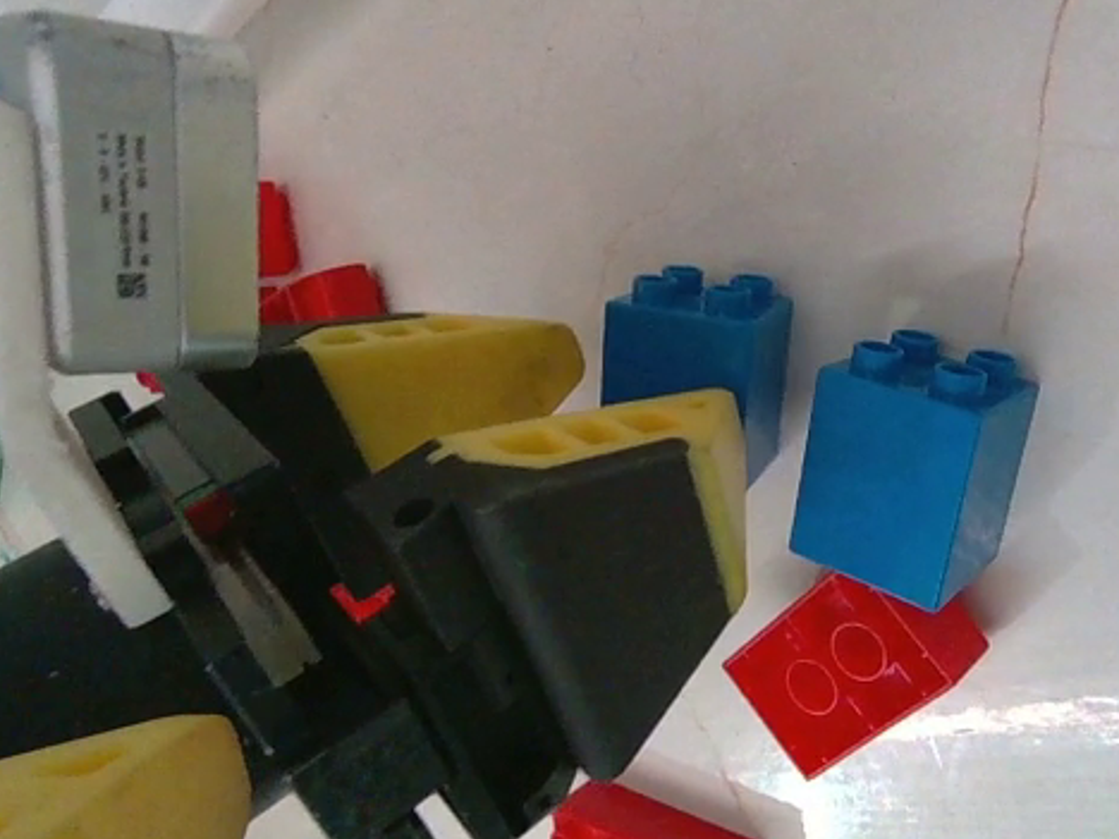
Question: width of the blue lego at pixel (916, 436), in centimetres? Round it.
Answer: 4 centimetres

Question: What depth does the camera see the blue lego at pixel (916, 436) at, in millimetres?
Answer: 164 millimetres

